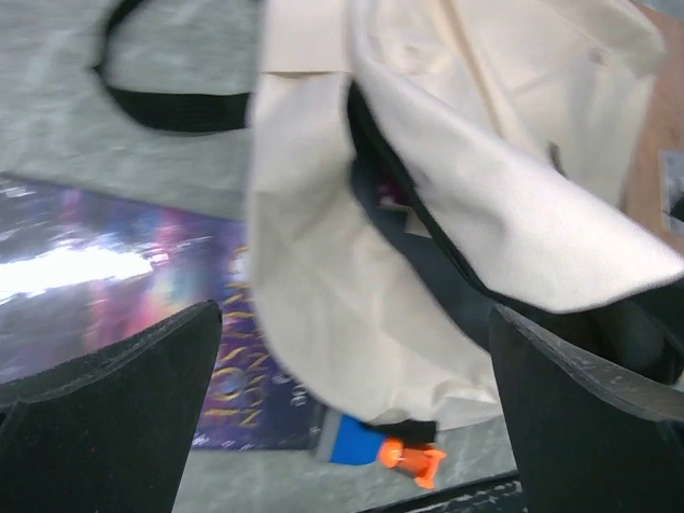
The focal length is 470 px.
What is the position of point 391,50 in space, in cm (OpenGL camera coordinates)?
(3.1, 12.9, -28.9)

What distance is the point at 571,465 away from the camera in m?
0.085

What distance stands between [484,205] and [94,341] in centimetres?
23.6

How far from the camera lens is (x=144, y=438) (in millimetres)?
104

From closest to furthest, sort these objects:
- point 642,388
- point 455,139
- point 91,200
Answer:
point 642,388 < point 455,139 < point 91,200

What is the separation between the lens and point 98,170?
12.10 inches

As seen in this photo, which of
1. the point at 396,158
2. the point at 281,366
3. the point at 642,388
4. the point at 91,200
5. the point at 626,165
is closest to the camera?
the point at 642,388

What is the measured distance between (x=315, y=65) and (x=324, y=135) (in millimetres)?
53

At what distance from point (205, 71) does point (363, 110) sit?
0.463 feet

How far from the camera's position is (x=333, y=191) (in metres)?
0.294

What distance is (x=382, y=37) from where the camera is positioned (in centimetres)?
29.1

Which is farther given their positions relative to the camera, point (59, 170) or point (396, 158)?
point (59, 170)

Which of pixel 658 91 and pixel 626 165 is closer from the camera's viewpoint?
pixel 626 165

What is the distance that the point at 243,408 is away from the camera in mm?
313

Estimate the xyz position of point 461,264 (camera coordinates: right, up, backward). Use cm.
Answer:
(6.1, -0.4, -23.2)

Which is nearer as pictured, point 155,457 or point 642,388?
point 642,388

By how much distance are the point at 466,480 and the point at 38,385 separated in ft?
1.302

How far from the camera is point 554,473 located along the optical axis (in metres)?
0.093

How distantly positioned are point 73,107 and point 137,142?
4.1 centimetres

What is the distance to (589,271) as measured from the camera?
18.8 centimetres

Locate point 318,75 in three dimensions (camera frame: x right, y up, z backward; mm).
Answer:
(-13, 106, -275)

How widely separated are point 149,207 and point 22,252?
7.2 cm

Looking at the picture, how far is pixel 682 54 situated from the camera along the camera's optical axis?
0.542 metres
